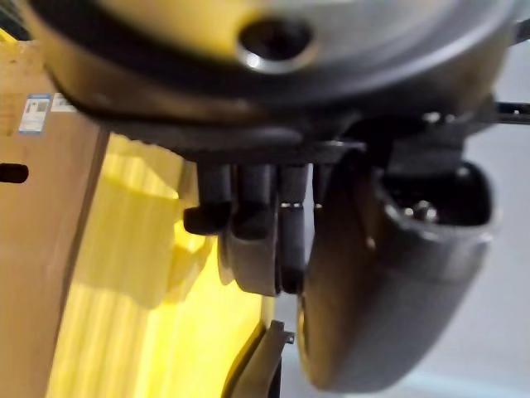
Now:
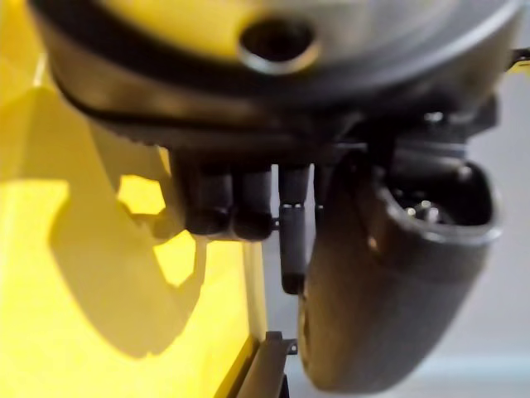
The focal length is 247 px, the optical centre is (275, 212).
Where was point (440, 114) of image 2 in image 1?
on the gripper
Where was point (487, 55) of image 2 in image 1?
on the gripper
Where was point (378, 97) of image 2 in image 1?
on the gripper
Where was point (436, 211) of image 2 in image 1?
on the gripper
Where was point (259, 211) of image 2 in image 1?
moved
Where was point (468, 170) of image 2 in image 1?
on the gripper
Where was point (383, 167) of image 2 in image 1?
on the gripper
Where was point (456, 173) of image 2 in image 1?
on the gripper
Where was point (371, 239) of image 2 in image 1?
on the gripper
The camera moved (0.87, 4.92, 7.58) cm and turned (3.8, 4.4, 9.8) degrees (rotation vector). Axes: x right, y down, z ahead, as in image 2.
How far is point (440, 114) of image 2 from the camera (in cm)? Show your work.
In image 1: it moves with the camera, so can't triangulate
Depth ≈ 5.0 cm
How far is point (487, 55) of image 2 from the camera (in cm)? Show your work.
In image 1: it moves with the camera, so can't triangulate
Depth ≈ 4.3 cm
